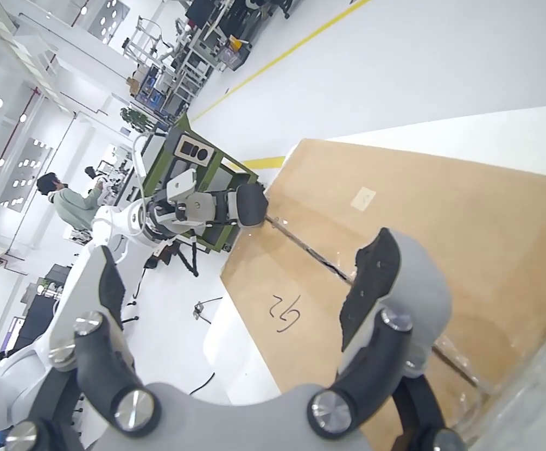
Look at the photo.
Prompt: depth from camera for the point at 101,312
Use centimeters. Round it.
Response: ~8 centimeters

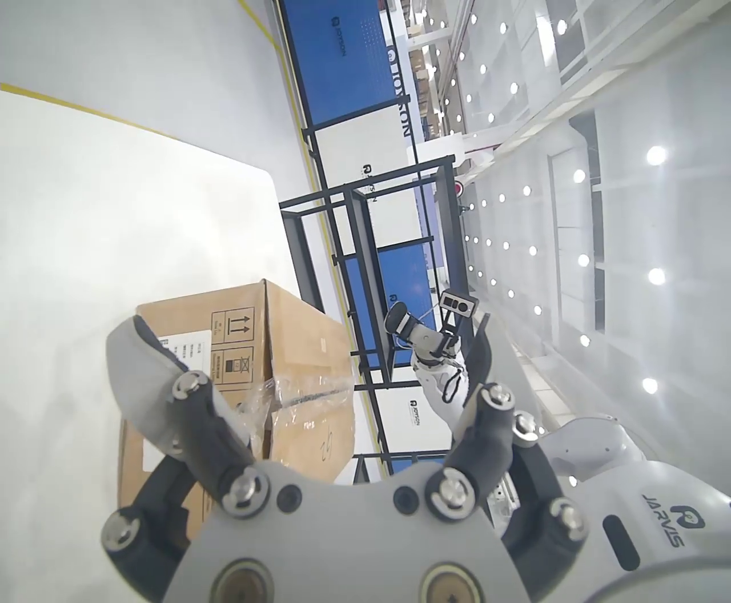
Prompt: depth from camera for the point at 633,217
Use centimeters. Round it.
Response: ~323 centimeters

